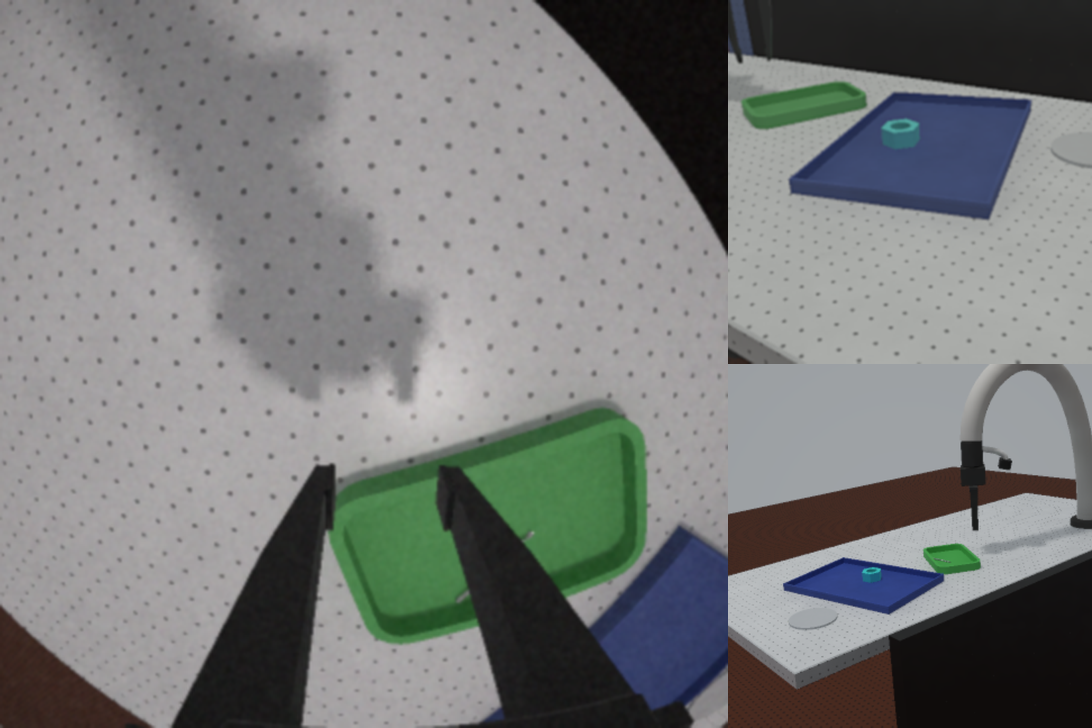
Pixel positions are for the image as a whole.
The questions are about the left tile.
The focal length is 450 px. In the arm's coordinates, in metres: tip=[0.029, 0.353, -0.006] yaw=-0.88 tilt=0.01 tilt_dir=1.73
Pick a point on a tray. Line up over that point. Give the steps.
Tray: at (539, 498)
Spot straight below the gripper: (380, 423)
Error right in the image ≈ 0.084 m
Error up in the image ≈ -0.041 m
Image right, in the arm's axes = (cos(yaw), sin(yaw)) = (cos(-0.88), sin(-0.88)) = (0.637, -0.771)
Image up, in the arm's axes = (-sin(yaw), cos(yaw)) = (0.771, 0.637)
Move = error right × image right + error up × image up = 0.084 × (0.637, -0.771) + (-0.041) × (0.771, 0.637) = (0.022, -0.091) m
Target = tip + move = (0.029, 0.353) + (0.022, -0.091) = (0.051, 0.262) m
Distance to move = √(0.022² + (-0.091)²) = 0.094 m
Lined up before moving (within 0.02 m)? 0.094 ≥ 0.02, so no
